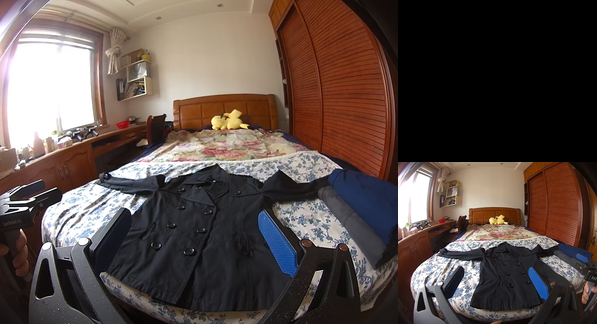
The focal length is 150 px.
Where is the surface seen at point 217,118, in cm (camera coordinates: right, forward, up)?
(28.1, 185.2, 58.9)

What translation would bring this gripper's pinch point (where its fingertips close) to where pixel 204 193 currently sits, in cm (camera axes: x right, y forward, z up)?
(3.6, 47.0, -7.6)

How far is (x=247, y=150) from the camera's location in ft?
3.832

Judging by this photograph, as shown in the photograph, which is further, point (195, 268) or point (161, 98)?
point (161, 98)

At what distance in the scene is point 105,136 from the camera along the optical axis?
1.430 meters

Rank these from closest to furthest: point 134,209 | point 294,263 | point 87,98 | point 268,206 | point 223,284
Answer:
point 294,263, point 223,284, point 268,206, point 134,209, point 87,98

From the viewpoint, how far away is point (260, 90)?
183.9 cm

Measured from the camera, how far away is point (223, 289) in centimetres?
21.1

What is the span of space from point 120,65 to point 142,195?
2.354m

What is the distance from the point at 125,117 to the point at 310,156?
254.1 cm

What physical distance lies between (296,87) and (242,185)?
140.4cm

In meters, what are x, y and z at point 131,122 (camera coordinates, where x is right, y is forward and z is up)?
(-1.034, 2.279, 0.695)

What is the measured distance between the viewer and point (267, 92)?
1.822 metres

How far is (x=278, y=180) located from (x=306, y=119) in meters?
1.080

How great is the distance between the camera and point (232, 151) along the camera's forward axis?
1209mm

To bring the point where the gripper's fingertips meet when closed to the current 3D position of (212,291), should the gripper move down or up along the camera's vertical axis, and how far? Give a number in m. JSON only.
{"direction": "down", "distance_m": 0.197}

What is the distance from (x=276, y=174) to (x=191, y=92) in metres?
1.924

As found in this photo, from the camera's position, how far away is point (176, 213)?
496 millimetres

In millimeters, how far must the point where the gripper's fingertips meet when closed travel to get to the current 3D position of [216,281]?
216

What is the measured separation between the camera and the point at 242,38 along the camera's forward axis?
1.600 m

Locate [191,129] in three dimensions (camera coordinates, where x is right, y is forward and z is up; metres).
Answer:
(-0.043, 1.980, 0.466)

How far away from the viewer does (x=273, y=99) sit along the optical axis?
1.789 m

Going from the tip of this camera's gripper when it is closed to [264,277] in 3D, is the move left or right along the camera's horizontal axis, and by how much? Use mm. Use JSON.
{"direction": "right", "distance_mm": 133}

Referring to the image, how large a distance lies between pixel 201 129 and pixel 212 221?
1596 mm

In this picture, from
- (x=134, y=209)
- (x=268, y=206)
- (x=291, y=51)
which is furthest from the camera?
(x=291, y=51)

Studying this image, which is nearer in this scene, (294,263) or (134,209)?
(294,263)

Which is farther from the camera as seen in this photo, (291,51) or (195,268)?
(291,51)
